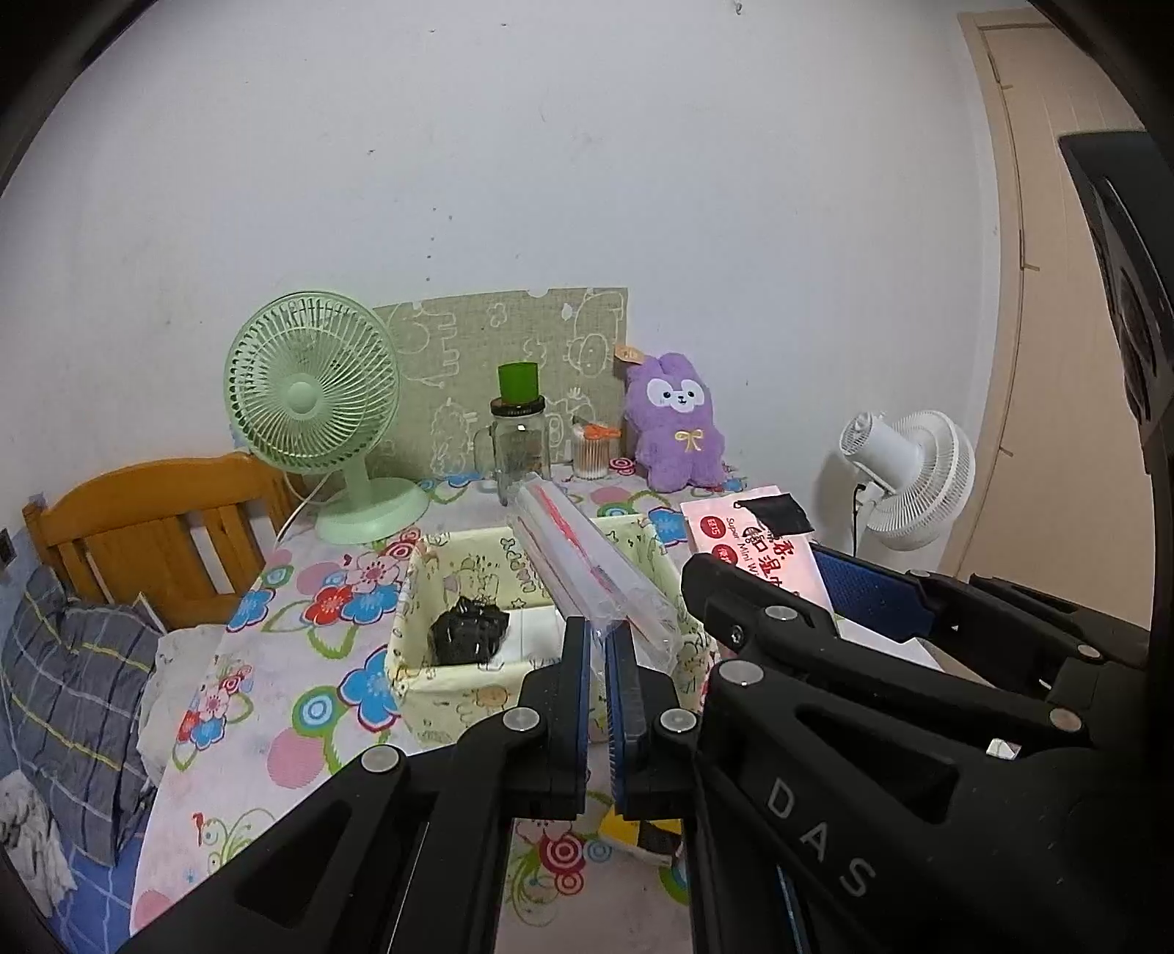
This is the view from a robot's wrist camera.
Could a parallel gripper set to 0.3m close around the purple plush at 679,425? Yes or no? Yes.
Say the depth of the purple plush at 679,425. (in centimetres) 62.4
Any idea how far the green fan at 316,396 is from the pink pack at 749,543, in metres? 0.446
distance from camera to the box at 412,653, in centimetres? 26.3
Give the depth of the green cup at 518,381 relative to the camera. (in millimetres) 545
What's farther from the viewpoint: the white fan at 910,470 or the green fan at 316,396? white fan
